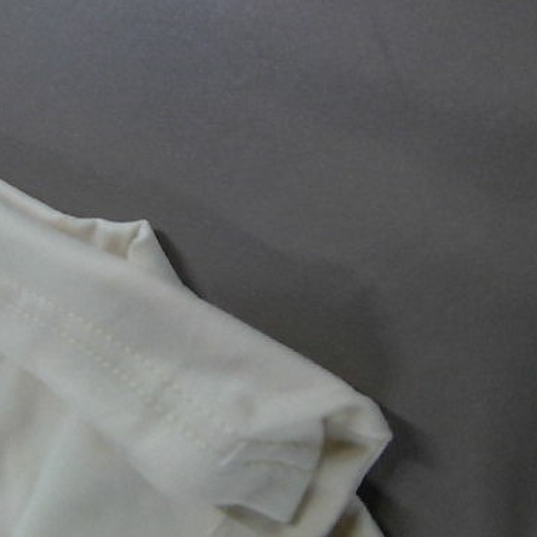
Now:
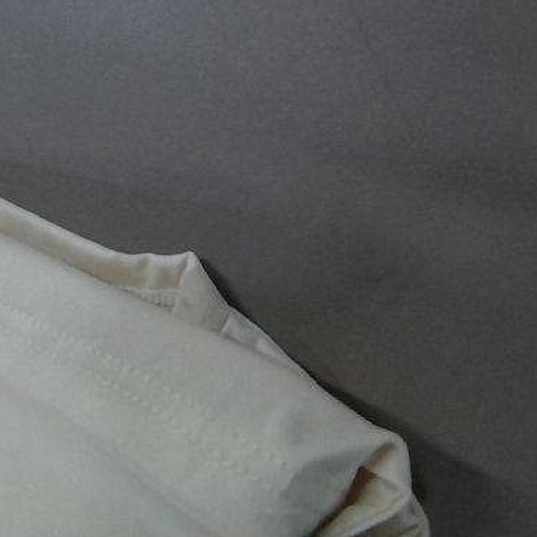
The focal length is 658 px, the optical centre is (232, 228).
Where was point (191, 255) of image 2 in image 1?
[145, 224]
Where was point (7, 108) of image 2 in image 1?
out of view
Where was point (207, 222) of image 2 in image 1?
[167, 188]
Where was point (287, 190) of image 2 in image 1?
[259, 156]
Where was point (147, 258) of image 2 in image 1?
[96, 224]
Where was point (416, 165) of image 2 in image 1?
[407, 138]
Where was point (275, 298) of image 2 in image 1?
[235, 278]
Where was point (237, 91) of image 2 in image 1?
[213, 42]
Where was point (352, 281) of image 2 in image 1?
[323, 265]
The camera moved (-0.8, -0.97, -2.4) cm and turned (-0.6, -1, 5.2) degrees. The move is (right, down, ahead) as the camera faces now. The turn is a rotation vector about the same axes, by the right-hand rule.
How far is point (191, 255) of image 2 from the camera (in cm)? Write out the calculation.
Match in image 1: (145, 224)
Lens distortion: small
Corrected for the turn = (145, 224) rotated by (0.6, 1, -5.2) degrees = (156, 224)
Parallax in x = 156 - 191 = -35 px
Pixels from centre = 156 - 232 = -76 px
Depth = (focal length × move right - pixels from centre × move ahead) / parallax = (658 × (-0.8) - (-76) × (-2.4)) / (-35) = (-526.4 - 182.4) / (-35) = -708.8 / (-35) = 20.3 cm
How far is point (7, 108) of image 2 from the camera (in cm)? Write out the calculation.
Match in image 1: out of view, so can't triangulate
Depth ≈ 23.5 cm
